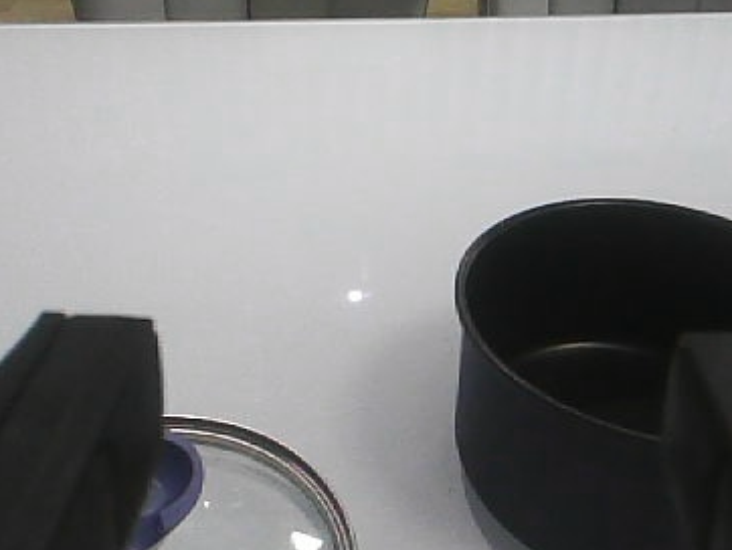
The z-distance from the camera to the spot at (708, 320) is 472 mm.
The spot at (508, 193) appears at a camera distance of 661 mm.
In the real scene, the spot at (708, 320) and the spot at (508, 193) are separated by 215 mm, point to point.
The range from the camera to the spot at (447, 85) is 806 mm.
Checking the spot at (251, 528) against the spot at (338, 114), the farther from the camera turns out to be the spot at (338, 114).
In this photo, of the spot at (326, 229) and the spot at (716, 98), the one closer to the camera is the spot at (326, 229).
